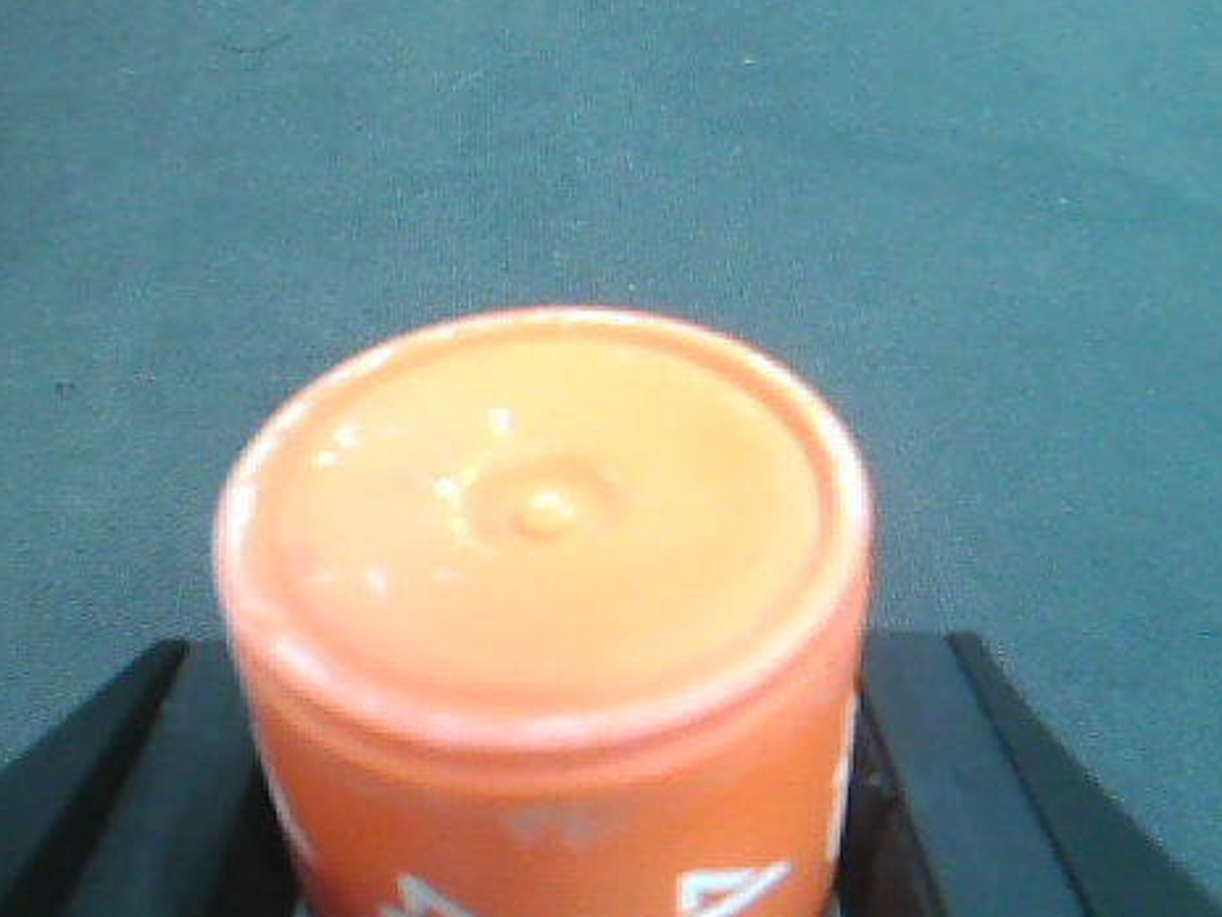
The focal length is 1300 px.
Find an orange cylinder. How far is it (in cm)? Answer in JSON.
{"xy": [543, 554], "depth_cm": 8.9}
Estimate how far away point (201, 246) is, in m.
0.563
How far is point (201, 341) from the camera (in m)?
0.524
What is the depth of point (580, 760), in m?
0.079
